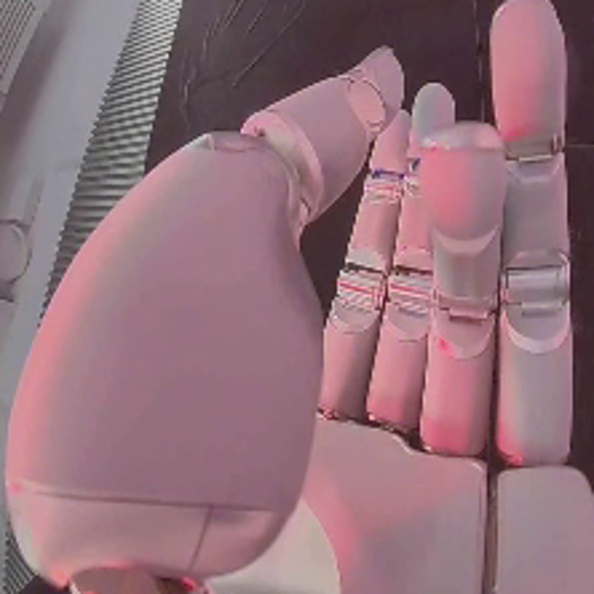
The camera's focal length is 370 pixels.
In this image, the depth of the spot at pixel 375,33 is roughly 0.765m.
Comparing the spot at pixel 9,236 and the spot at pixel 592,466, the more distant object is the spot at pixel 9,236.
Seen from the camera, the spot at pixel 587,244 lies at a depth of 0.533m.
